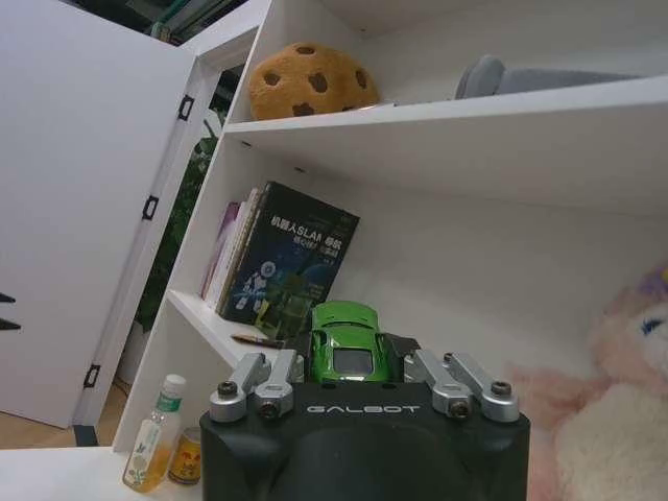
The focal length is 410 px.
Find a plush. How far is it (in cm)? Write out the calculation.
Position in the image: (309, 78)
Opposite edges: (249, 85), (366, 71)
Size in pixels = √((366 - 249)² + (85 - 71)²) = 118 px
Actual size ≈ 23.6 cm
Depth = focal length · actual size / size in pixels = 410 · 23.6 / 118 = 82.0 cm
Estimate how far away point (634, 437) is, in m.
0.303
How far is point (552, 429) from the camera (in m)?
0.363
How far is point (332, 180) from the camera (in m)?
0.887
